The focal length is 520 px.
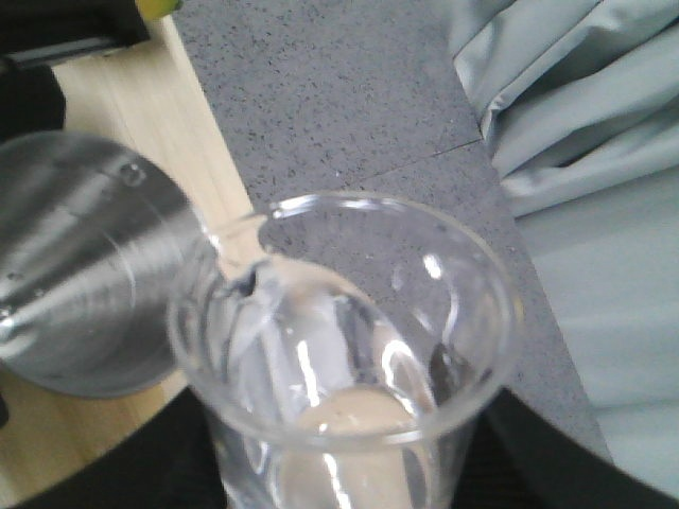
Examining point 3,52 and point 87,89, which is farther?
point 87,89

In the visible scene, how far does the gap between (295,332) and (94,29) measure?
4.46 inches

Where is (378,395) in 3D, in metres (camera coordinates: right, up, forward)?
(0.006, -0.026, 0.091)

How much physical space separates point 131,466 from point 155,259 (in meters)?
0.043

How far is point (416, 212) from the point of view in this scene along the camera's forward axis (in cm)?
13.5

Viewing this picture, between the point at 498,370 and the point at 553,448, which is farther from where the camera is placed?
the point at 498,370

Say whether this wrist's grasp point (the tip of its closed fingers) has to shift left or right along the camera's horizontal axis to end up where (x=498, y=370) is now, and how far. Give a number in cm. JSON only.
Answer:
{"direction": "right", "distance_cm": 2.9}

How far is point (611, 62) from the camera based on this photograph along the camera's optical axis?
43.3cm

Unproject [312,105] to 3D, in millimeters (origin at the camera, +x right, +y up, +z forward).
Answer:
(-21, 92, 346)

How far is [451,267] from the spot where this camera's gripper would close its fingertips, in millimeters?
37

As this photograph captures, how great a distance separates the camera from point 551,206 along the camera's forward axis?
518 millimetres

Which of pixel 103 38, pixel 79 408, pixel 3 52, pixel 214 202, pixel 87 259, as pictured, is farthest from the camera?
pixel 214 202

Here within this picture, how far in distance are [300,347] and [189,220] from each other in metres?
0.036

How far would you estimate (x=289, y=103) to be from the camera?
1.086ft

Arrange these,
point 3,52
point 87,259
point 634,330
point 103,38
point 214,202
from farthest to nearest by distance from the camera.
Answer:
point 634,330 → point 214,202 → point 103,38 → point 3,52 → point 87,259

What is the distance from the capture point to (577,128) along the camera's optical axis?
1.488 feet

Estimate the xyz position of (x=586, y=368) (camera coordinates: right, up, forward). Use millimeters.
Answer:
(243, -125, 525)

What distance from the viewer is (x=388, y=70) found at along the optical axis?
1.397 ft

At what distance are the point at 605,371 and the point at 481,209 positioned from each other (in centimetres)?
20.7

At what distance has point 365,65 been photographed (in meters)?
0.403

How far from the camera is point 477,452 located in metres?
0.087

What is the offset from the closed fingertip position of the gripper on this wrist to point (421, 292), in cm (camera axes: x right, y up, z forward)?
(1.7, 2.1, 0.0)

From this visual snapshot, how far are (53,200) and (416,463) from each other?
7.6 centimetres

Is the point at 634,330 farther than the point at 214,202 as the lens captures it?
Yes

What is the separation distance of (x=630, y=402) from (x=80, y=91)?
538mm

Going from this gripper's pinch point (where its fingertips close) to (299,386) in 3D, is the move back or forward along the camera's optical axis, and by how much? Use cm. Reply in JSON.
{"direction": "back", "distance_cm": 2.9}

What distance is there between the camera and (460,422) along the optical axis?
9.6 centimetres
